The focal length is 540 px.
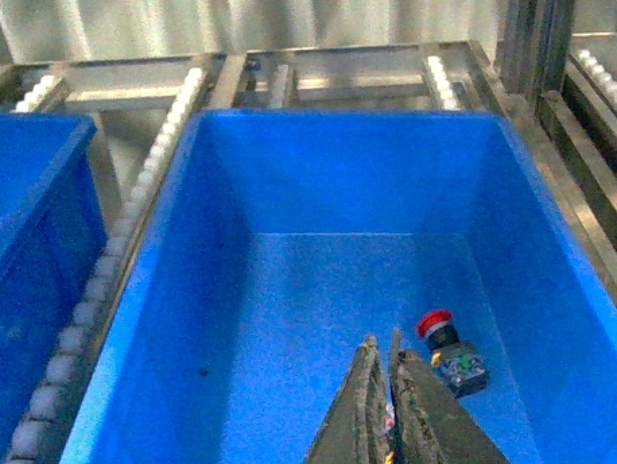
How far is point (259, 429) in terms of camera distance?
0.48 meters

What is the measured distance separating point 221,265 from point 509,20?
0.66 meters

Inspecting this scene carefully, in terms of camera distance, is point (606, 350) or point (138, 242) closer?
point (606, 350)

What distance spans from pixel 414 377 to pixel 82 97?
1.07 meters

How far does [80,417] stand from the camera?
0.31 metres

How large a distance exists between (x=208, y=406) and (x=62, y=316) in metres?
0.21

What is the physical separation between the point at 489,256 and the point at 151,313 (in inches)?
14.70

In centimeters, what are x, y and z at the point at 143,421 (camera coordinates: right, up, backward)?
(-11.5, -13.2, -37.6)

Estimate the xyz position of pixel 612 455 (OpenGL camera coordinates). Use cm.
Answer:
(20.0, -14.7, -33.5)

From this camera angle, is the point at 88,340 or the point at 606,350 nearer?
the point at 606,350

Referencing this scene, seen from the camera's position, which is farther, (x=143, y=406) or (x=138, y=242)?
(x=138, y=242)

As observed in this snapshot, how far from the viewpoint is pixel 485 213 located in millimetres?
617

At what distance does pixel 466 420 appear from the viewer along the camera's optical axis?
0.251 ft

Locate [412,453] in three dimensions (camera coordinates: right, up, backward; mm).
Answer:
(16, -33, -79)

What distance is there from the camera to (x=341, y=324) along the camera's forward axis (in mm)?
573

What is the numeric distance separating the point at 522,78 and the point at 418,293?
21.06 inches

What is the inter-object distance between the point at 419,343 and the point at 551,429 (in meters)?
0.16

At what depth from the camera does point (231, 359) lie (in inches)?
21.64

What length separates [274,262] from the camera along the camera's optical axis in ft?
2.18

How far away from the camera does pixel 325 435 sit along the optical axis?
0.07 m

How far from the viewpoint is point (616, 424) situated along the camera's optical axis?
33.3 centimetres
